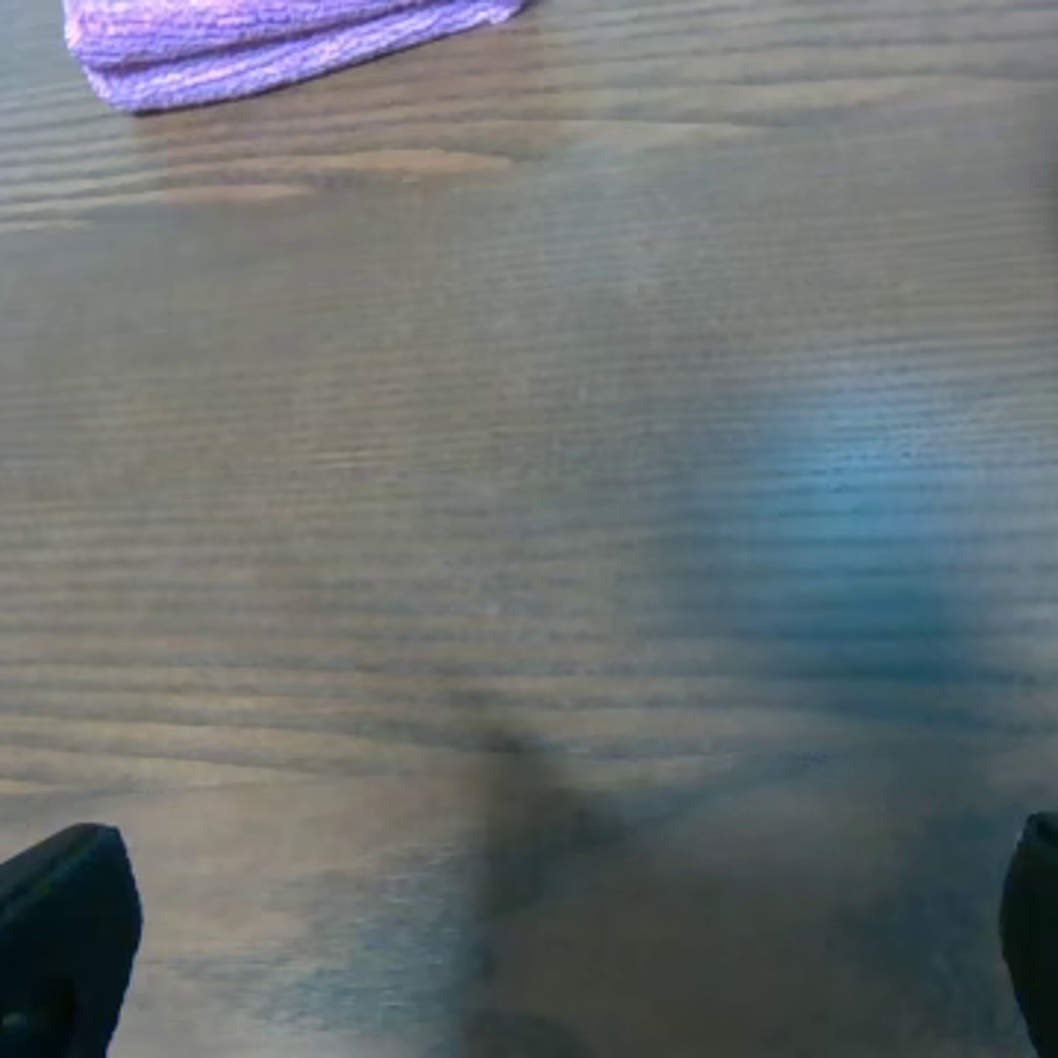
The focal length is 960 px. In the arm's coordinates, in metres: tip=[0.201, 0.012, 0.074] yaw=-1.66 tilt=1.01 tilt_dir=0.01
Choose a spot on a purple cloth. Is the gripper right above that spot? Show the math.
Purple cloth: pixel (174, 54)
Where the gripper would land: (612, 970)
Gap right in the picture ~ -0.132 m
Gap up in the picture ~ 0.263 m
Picture right, in the arm's axes = (cos(yaw), sin(yaw)) = (cos(-1.66), sin(-1.66)) = (-0.089, -0.996)
Picture up, in the arm's axes = (-sin(yaw), cos(yaw)) = (0.996, -0.089)
Move = gap right * picture right + gap up * picture up = -0.132 * (-0.089, -0.996) + 0.263 * (0.996, -0.089) = (0.274, 0.108) m
Target = tip + move = (0.201, 0.012) + (0.274, 0.108) = (0.475, 0.120) m
Distance to move = sqrt(0.274**2 + 0.108**2) = 0.295 m
Lined up (within 0.02 m)? 0.295 >= 0.02, so no
